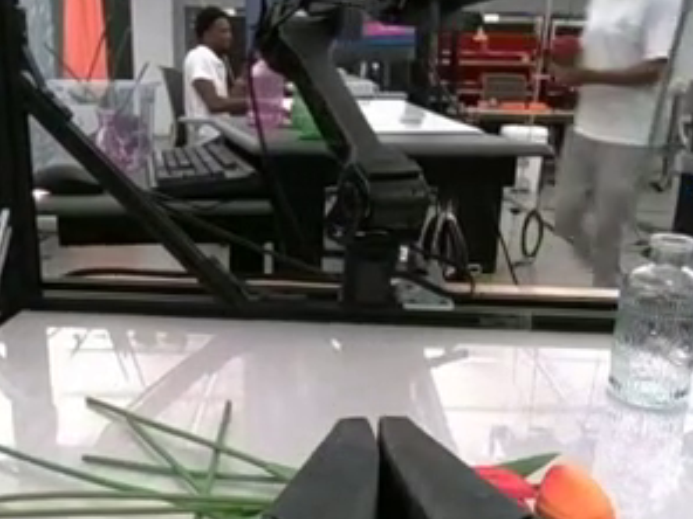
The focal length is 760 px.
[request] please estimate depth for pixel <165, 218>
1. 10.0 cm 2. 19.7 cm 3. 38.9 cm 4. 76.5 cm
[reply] 4.
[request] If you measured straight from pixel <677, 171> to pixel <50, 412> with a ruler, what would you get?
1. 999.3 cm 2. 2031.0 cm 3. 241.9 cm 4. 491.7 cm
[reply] 4.
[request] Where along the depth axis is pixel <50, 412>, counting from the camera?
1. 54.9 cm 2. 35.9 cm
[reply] 1.
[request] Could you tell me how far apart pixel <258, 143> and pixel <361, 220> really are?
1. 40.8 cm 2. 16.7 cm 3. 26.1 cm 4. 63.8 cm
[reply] 1.
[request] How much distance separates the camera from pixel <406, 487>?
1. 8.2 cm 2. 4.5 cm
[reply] 1.
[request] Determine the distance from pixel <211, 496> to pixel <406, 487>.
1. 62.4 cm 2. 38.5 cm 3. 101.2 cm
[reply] 2.
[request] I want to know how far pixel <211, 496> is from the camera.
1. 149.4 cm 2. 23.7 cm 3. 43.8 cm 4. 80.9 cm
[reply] 3.
